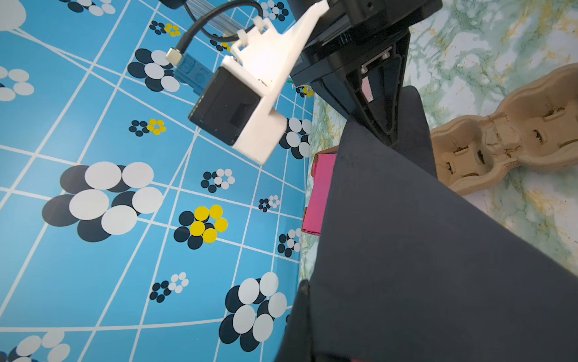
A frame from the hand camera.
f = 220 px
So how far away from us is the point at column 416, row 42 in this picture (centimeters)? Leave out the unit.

49.1

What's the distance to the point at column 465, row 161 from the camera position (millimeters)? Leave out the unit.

326

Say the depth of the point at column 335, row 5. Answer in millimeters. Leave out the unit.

110

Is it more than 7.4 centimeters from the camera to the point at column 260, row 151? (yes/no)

Yes.

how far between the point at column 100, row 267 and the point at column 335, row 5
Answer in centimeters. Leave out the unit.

55.7

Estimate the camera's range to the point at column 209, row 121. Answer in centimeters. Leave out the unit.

11.6

